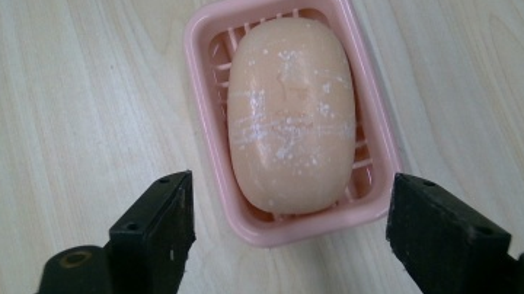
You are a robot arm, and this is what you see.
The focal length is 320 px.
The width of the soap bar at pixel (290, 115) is 2.3 inches.
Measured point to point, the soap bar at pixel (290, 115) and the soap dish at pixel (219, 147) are 1.5 inches apart.
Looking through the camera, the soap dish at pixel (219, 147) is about 5.9 inches away.
